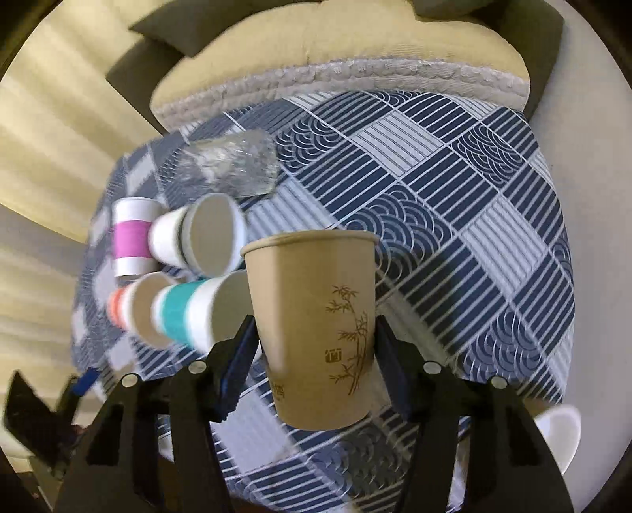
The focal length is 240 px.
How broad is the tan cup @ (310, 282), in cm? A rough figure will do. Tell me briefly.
Around 5 cm, I'd say.
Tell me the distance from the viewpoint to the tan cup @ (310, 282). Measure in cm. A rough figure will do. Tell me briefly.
9 cm or so.
